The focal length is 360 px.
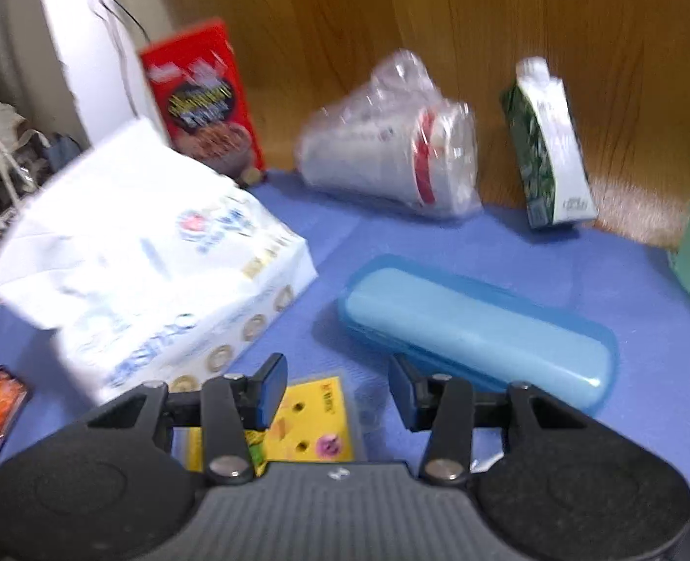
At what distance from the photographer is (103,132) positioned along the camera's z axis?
20.68 inches

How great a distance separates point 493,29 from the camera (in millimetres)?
251

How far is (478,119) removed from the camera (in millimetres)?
301

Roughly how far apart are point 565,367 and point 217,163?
15.01 inches

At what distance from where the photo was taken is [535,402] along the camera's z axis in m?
0.08

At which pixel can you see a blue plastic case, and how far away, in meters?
[479, 333], 0.141 meters

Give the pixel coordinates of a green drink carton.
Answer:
[547, 147]

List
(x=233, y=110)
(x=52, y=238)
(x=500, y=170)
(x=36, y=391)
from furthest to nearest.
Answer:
(x=233, y=110)
(x=500, y=170)
(x=36, y=391)
(x=52, y=238)

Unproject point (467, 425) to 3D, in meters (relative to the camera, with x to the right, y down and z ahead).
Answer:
(0.027, 0.032, 0.073)

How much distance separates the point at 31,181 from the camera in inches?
19.53

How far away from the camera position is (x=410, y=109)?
267 millimetres

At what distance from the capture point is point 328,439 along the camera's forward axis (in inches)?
5.68

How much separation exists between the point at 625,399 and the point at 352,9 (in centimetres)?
40.2

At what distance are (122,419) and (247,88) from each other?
1.612 ft

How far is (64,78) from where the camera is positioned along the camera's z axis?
17.08 inches

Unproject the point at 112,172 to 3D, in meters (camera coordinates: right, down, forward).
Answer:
(-0.143, -0.066, 0.185)

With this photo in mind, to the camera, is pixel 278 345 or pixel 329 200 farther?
pixel 329 200

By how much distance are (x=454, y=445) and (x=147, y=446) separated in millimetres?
58

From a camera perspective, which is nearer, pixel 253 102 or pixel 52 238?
pixel 52 238
